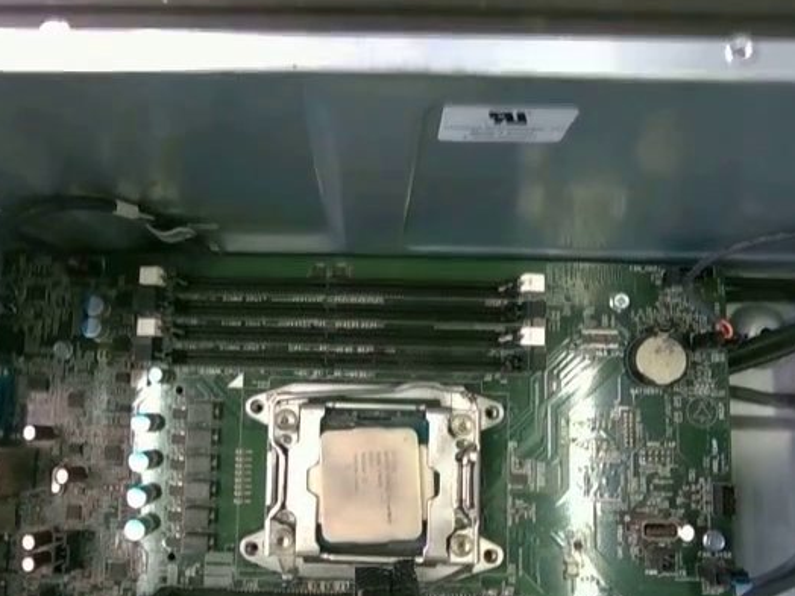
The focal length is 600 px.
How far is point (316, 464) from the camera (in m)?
0.234
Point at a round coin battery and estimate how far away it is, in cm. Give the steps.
Pixel: (659, 355)
Endpoints: (636, 338), (677, 379)
Apparent span = sqrt((677 - 636)^2 + (379 - 338)^2) = 58 px
True span ≈ 2.2 cm
Distance from the camera = focal length * true span / apparent span = 600 * 2.2 / 58 = 22.8 cm
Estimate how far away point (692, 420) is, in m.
0.239
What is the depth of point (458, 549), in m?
0.230
